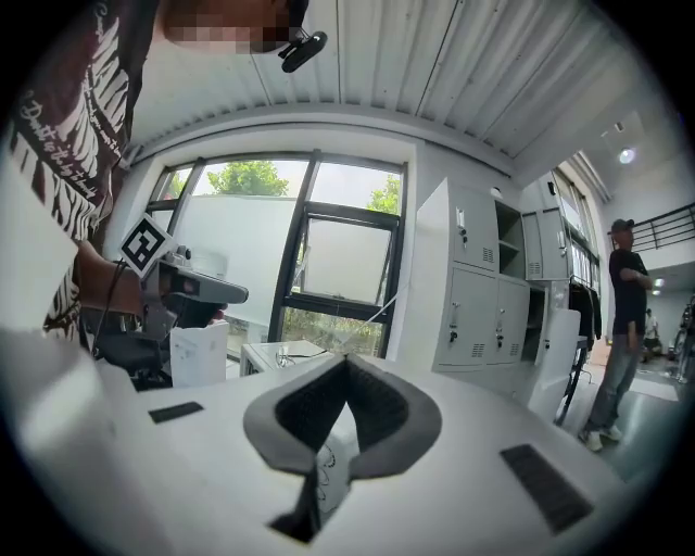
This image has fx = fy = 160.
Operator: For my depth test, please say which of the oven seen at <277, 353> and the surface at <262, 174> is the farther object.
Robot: The surface at <262, 174>.
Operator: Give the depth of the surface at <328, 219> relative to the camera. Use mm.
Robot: 1449 mm.
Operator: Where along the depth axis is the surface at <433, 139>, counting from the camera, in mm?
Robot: 1167 mm.
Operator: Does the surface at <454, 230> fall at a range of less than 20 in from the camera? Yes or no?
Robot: No.
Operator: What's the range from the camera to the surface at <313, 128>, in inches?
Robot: 46.8 in.
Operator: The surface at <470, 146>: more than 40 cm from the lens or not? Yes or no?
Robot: Yes.
